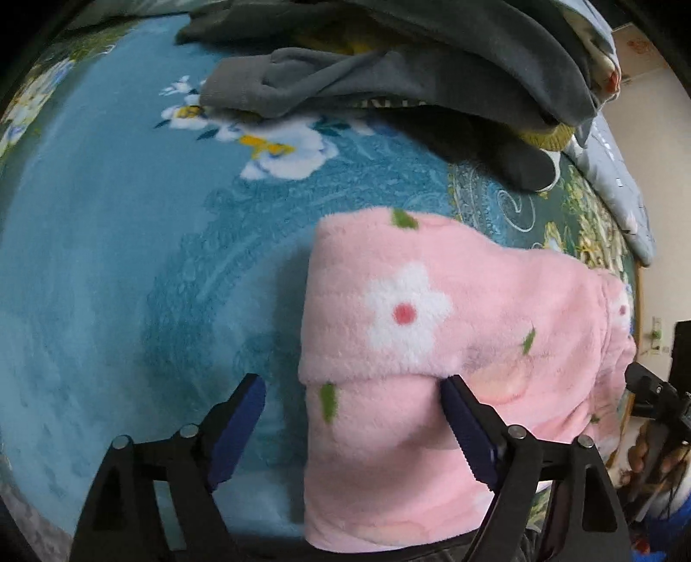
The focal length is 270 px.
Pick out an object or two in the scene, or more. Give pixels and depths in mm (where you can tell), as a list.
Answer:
- pink fleece garment (432, 346): 107 mm
- blue floral blanket (108, 260)

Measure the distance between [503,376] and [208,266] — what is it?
18.6cm

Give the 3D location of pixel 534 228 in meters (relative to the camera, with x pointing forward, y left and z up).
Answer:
(0.250, -0.220, 0.088)

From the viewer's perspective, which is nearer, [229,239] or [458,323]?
[458,323]

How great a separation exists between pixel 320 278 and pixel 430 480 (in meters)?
0.116

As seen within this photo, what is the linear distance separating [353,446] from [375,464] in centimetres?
1.5

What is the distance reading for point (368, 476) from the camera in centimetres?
10.9

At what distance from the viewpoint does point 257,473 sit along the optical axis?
0.154 metres

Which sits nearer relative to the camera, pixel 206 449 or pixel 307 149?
pixel 206 449

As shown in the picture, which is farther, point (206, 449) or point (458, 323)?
point (458, 323)

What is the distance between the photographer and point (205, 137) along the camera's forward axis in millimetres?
151

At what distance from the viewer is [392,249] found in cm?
10.9

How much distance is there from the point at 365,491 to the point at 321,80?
252 mm

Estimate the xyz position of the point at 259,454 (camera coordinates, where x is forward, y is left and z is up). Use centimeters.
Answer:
(15.6, 6.2, -10.4)

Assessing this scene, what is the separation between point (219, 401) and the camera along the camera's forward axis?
15.0cm

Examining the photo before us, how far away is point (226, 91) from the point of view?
129mm

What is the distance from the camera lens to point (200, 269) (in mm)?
151

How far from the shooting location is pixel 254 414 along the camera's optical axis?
10.0 centimetres
